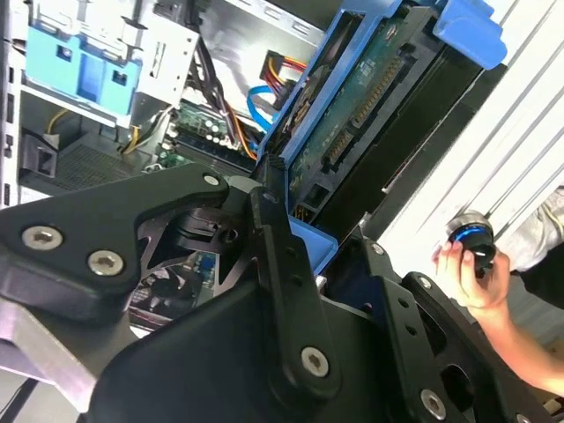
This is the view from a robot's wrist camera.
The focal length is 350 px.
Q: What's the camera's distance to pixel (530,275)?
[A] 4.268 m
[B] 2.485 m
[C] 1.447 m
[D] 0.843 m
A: D
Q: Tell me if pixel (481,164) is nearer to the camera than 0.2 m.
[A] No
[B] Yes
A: A
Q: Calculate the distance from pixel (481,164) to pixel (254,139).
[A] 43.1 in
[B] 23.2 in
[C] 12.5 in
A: C
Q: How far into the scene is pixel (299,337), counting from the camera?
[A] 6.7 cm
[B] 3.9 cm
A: A
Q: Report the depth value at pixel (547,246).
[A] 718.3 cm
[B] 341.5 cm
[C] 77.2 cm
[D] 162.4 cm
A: C
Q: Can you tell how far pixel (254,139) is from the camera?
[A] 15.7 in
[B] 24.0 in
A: A
